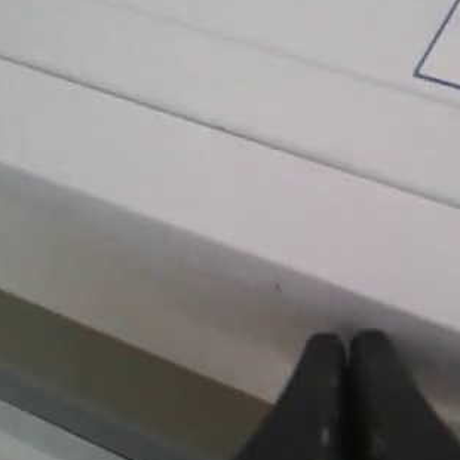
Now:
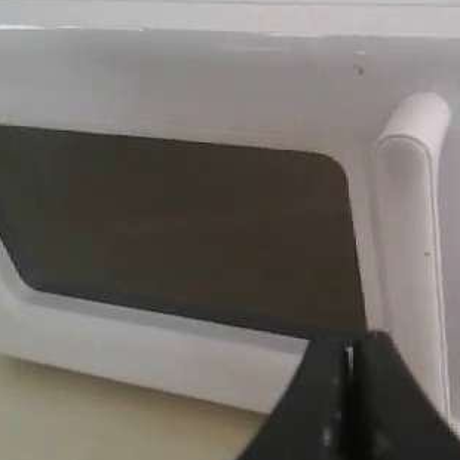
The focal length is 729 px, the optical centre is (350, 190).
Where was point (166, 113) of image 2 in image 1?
[17, 293]
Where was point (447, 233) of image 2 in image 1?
out of view
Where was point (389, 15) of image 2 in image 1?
out of view
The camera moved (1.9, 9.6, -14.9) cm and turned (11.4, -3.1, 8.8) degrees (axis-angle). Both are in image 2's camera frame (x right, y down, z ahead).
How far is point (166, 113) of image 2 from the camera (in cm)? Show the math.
In image 1: (17, 293)
Lens distortion: small
Corrected for the turn = (17, 293) rotated by (-11.4, 3.1, -8.8) degrees = (78, 492)
Disparity in y = 492 − 113 = 379 px
Pixels from centre = 492 − 190 = 302 px
Depth = (focal length × move down − pixels from centre × move ahead) ÷ disparity = (729 × 9.6 − 302 × (-14.9)) ÷ 379 = (6998.4 − (-4499.8)) ÷ 379 = 11498.2 ÷ 379 = 30.3 cm
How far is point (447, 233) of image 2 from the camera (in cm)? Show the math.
In image 1: out of view, so can't triangulate
Estimated depth ≈ 29.4 cm
